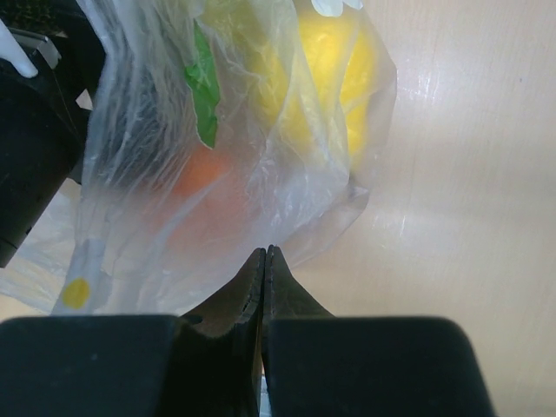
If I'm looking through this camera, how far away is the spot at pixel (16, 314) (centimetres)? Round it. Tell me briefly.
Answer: About 31 cm from the camera.
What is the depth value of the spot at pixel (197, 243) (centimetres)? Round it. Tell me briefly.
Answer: Around 24 cm.
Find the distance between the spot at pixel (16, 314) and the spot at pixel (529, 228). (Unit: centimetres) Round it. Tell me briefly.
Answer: Estimated: 43 cm.
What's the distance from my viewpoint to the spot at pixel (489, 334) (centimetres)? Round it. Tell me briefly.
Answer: The spot at pixel (489, 334) sits about 27 cm away.
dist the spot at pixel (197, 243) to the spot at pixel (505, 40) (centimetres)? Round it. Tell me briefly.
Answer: About 24 cm.
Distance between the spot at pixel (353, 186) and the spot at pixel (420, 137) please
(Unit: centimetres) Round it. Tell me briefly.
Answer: Roughly 6 cm.
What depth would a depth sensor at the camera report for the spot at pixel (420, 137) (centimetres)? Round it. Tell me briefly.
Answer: That's 24 cm.
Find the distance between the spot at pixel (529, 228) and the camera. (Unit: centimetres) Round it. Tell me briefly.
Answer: Close to 24 cm.
